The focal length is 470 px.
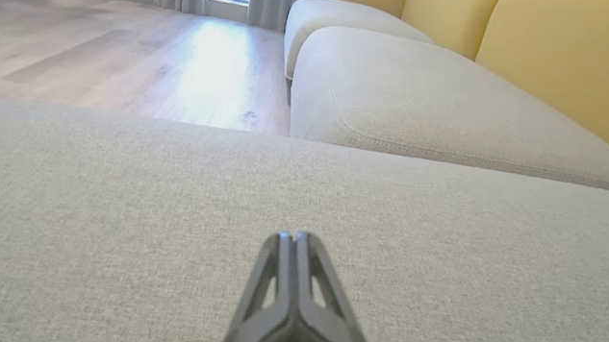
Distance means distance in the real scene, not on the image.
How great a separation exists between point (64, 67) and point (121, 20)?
1189 mm

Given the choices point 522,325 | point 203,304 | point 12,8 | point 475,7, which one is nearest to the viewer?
point 203,304

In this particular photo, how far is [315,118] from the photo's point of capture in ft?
2.830

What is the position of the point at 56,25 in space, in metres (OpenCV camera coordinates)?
(-1.276, -0.749, 2.422)

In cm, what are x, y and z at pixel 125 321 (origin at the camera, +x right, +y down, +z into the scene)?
(-8.3, 7.0, 21.0)

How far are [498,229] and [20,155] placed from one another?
36.0cm

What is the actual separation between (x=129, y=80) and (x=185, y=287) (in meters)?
1.722

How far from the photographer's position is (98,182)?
1.038 feet

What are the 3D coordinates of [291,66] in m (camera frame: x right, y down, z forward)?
(-0.054, -0.401, 1.854)

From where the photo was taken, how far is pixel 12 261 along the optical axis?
23.1cm

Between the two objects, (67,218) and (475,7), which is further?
(475,7)

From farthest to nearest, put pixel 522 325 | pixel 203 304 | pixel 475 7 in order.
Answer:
1. pixel 475 7
2. pixel 522 325
3. pixel 203 304

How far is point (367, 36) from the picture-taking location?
1375mm

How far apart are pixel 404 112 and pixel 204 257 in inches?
21.27

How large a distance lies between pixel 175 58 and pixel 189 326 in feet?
7.171

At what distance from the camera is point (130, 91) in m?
1.695

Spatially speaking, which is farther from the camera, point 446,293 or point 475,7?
point 475,7

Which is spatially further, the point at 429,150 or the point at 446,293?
the point at 429,150

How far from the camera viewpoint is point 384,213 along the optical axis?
34.3cm

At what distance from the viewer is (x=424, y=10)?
7.708 ft

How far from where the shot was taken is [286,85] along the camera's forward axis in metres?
2.168

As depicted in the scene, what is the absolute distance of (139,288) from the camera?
9.08 inches

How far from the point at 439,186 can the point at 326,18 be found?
1533mm
